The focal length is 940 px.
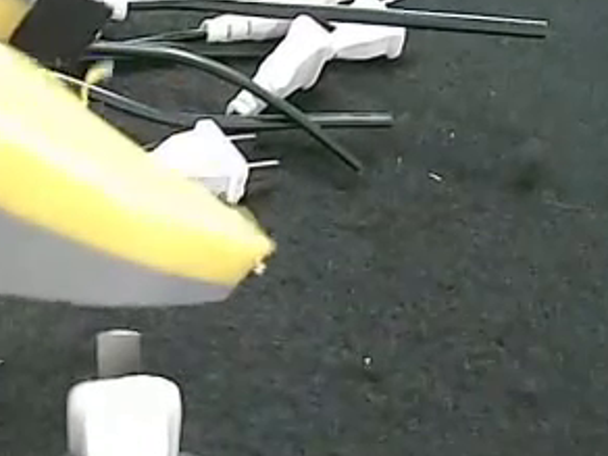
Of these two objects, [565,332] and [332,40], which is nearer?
[565,332]

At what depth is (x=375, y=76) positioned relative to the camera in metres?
0.306

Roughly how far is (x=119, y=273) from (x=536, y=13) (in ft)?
0.929

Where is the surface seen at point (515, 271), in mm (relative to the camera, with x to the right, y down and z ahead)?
(58, 13, 273)

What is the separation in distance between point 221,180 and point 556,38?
152mm

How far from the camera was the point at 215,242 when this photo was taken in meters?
0.114

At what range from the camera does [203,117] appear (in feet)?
0.877

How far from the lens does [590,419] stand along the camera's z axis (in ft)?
0.815

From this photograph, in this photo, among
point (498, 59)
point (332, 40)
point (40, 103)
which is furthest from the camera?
point (498, 59)

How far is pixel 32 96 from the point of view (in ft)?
0.320

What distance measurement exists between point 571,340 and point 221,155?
10.6 centimetres

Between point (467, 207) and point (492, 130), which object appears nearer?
point (467, 207)

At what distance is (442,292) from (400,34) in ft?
0.315

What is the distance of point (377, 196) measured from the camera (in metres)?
0.274

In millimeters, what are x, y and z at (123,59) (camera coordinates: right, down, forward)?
(-52, -49, 276)

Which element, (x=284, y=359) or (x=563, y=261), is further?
(x=563, y=261)

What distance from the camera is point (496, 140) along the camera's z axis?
0.305 m

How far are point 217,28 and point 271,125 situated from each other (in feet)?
0.128

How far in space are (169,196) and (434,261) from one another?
16.4 cm

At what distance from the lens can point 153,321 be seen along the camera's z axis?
0.225 meters

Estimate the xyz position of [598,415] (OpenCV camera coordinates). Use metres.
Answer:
(0.075, 0.048, 0.250)

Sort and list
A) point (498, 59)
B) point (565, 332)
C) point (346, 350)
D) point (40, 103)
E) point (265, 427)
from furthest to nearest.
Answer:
point (498, 59) > point (565, 332) > point (346, 350) > point (265, 427) > point (40, 103)

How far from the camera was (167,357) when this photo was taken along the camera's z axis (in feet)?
0.722
